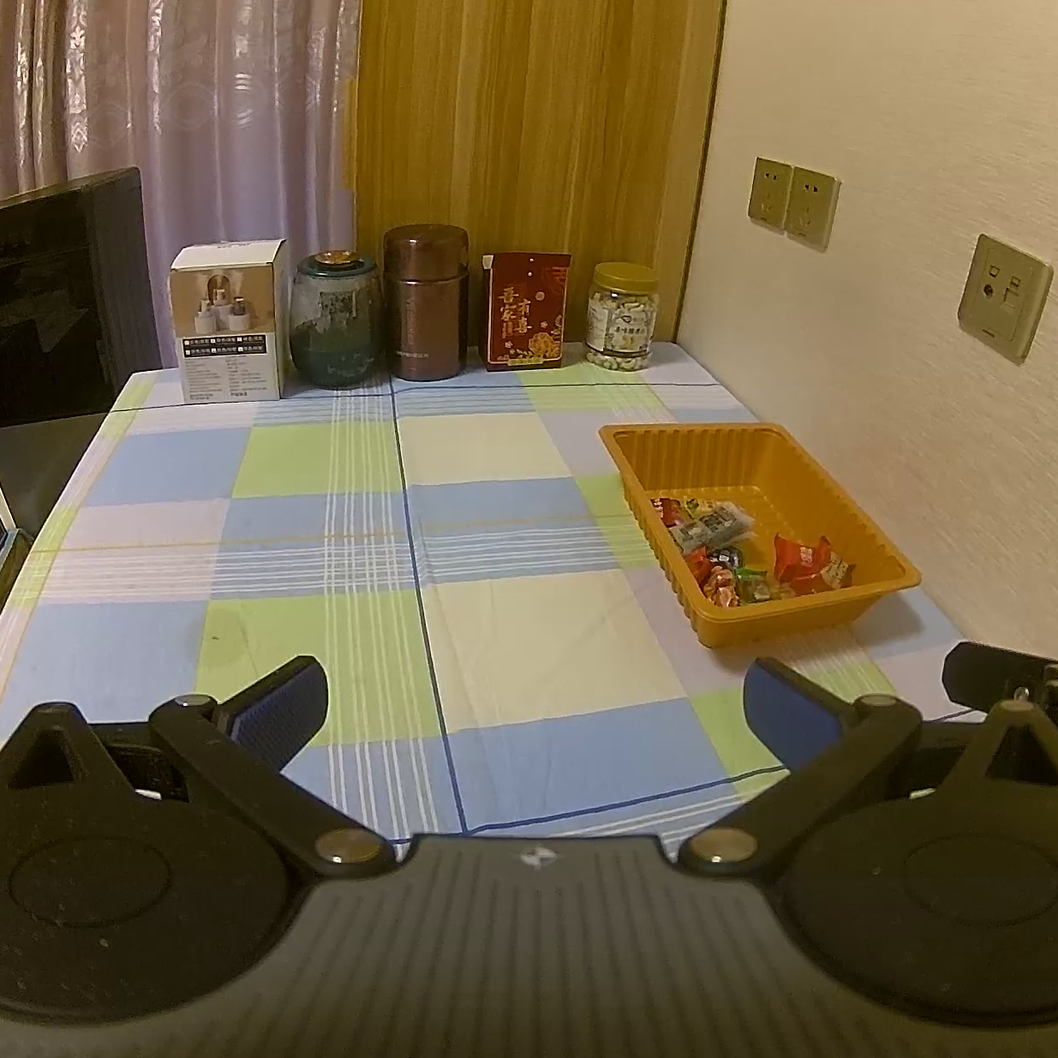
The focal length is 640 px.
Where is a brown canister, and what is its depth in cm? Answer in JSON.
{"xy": [422, 256], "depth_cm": 74.8}
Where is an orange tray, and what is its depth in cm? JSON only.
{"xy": [750, 465], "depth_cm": 67.0}
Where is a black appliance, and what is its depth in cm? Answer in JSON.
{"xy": [46, 271], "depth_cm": 72.1}
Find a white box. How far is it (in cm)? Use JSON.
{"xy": [227, 291], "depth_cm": 66.7}
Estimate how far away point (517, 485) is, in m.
0.65
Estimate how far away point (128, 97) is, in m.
1.14
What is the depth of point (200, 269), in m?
0.64
